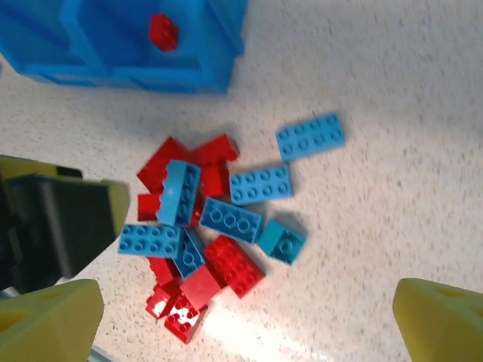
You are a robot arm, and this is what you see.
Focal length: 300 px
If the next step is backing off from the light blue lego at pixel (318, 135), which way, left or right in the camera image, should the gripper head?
left
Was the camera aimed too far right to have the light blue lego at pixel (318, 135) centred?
no
